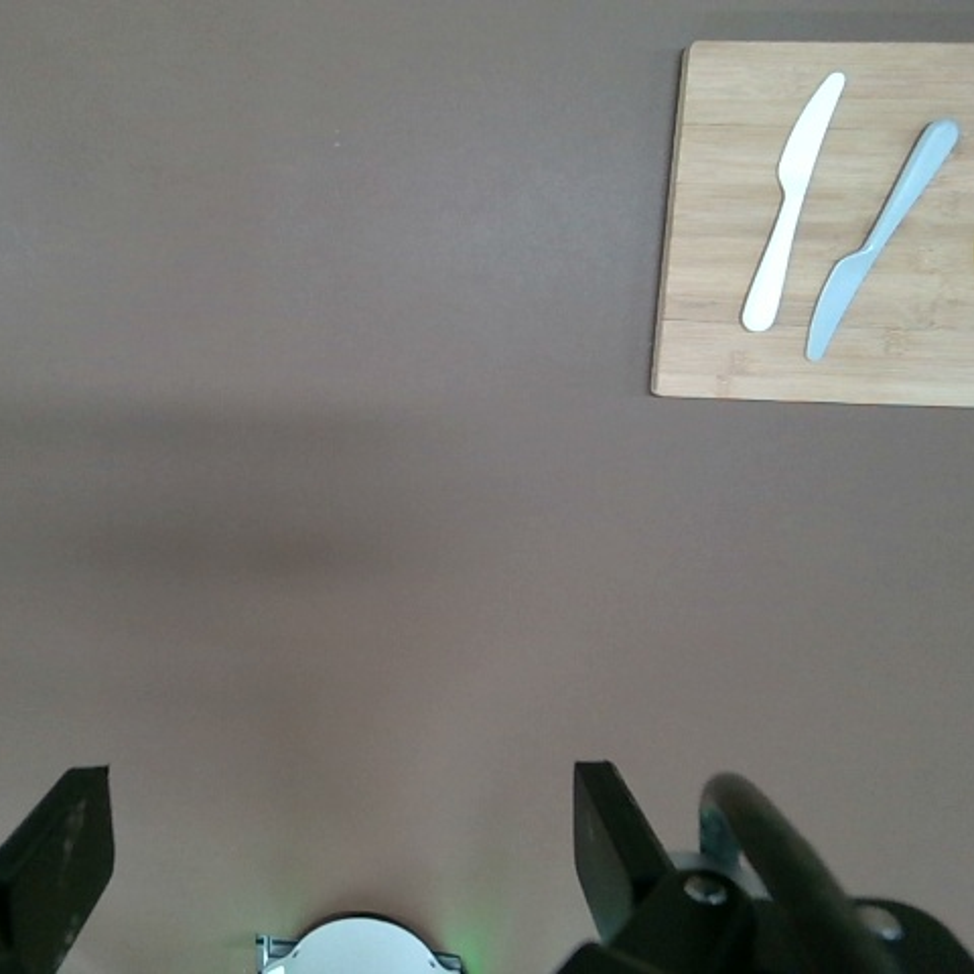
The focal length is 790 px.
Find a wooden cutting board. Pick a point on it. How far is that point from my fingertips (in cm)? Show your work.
Where the fingertips would meet: pixel (342, 776), depth ≈ 16.4 cm
Wooden cutting board: pixel (928, 335), depth ≈ 56.2 cm
Ahead = object depth - fingertip depth = 56.2 - 16.4 = 39.8 cm
Right of the fingertips ≈ 39.7 cm
Down from the fingertips ≈ -17.1 cm
Distance = √(ahead² + right² + down²) = √(39.8² + 39.7² + (-17.1)²) = 58.8 cm
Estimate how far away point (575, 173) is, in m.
0.557
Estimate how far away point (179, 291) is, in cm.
59.0
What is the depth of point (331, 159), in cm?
56.3
